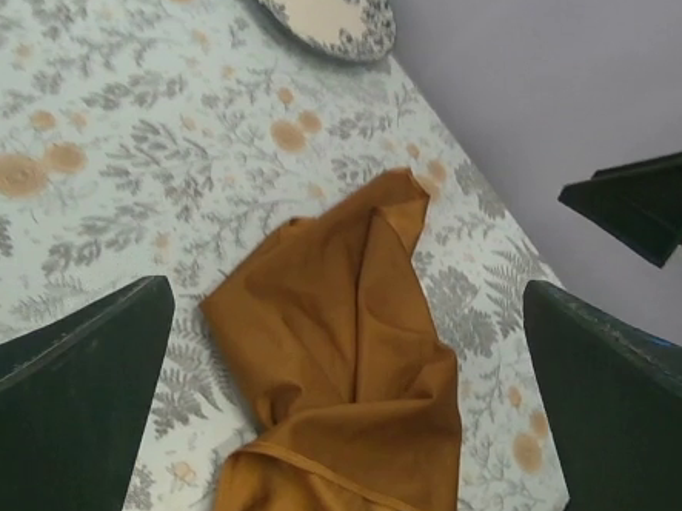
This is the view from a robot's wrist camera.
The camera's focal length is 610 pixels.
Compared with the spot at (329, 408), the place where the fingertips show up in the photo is higher.
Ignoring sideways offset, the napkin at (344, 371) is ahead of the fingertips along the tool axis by 5.8 in.
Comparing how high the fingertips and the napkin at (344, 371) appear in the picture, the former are higher.
